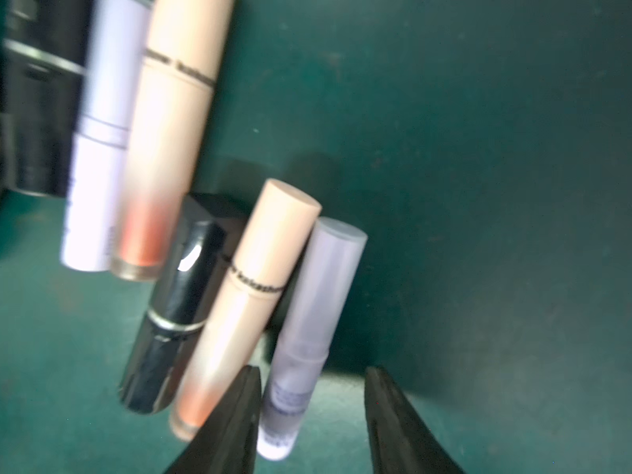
Tell me the distance from the viewpoint to point (489, 314). Tell me briefly. -> 9.4 centimetres or so.
Could you estimate how far point (403, 58) is from the camera? Tell me briefly. -> I'd say 8.1 centimetres.
Estimate the camera's range to point (333, 355). Tell me briefly. -> Somewhere near 10.3 centimetres.
What's the range from the camera to point (235, 241)? Tell me briefly. -> It's roughly 8.5 centimetres from the lens.
Which of point (150, 156) and point (531, 433) is at the front, depth-wise? Tell me briefly. -> Point (150, 156).
distance from camera to point (52, 187)? Tell me briefly. -> Close to 8.5 centimetres.
How far is it from point (403, 58) over to point (52, 187)? Tell me briefly. -> My estimate is 12.0 centimetres.
Report the point-to-point distance between point (531, 433) and point (333, 355). Tell me briefly. -> Just about 7.6 centimetres.
